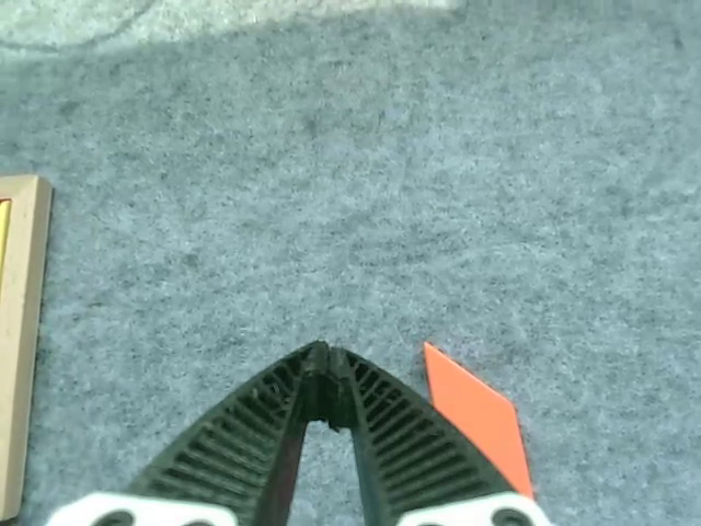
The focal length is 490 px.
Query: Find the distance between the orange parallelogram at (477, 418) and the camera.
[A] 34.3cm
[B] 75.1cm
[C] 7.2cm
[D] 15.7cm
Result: [D]
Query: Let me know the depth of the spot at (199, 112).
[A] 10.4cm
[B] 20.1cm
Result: [B]
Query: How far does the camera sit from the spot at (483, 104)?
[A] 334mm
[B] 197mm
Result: [B]
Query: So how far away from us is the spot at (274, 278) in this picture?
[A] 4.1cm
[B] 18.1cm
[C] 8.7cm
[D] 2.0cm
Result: [B]
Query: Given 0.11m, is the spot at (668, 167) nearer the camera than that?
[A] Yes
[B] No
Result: [B]
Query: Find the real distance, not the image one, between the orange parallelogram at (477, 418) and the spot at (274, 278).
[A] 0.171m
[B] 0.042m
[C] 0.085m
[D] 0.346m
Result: [C]
